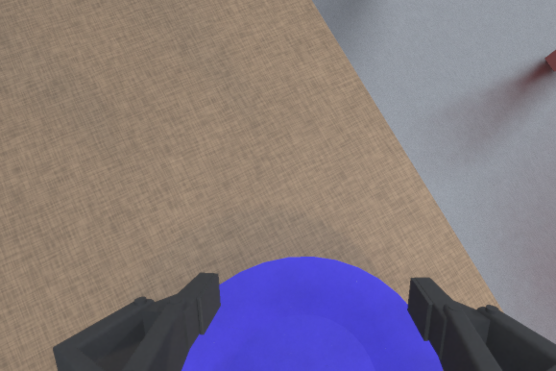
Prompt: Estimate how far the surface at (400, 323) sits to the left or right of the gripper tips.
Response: About 6.4 cm to the right, I think.

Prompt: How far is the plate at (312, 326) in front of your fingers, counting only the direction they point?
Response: Close to 4.9 cm.

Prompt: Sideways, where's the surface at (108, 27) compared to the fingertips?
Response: Should be 18.2 cm to the left.

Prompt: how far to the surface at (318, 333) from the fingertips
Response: approx 7.9 cm

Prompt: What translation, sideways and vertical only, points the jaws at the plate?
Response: The move is 0.1 cm to the left and 5.8 cm down.

